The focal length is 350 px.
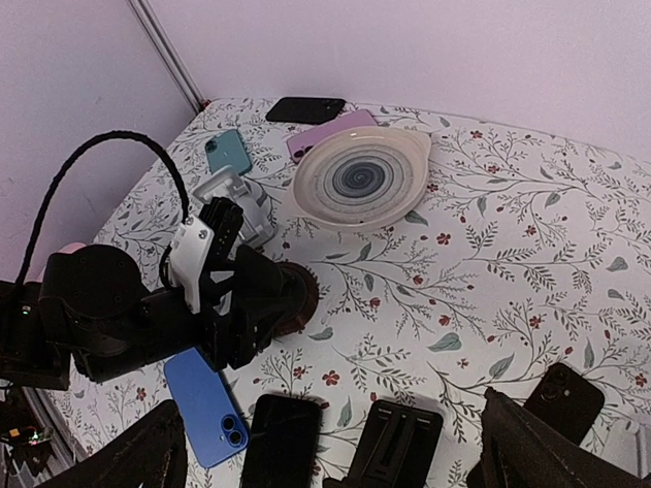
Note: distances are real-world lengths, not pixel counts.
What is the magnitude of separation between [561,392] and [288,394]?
0.273 m

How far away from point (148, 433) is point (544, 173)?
490 mm

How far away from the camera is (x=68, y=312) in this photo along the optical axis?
0.174 meters

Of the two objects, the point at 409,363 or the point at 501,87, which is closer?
the point at 409,363

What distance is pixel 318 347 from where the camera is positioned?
363mm

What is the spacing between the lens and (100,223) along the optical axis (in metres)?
0.682

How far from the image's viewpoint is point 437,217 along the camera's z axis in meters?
0.412

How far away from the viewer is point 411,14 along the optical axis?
403 millimetres

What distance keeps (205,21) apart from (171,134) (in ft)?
1.005

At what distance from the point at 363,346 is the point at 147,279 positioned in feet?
1.152

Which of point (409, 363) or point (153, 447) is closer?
point (153, 447)

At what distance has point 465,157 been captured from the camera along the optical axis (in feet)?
1.485

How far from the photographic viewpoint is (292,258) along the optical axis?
1.442 feet

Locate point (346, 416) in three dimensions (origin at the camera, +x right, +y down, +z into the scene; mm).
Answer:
(20, 168, 315)

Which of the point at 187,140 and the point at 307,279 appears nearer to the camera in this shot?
the point at 307,279

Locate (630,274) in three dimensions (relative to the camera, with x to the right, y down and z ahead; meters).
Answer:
(0.345, 0.036, 0.292)

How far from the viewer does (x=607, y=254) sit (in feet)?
1.033

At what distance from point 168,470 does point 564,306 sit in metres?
0.371

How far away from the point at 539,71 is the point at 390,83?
9.32 inches

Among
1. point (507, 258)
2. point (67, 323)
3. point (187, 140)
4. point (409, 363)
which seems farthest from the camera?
point (187, 140)

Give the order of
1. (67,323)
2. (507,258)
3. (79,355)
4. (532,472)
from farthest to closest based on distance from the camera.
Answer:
1. (507,258)
2. (79,355)
3. (67,323)
4. (532,472)

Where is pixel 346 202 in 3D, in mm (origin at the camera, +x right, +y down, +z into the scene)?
(27, -53, 451)

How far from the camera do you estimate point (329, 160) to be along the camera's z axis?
506 millimetres
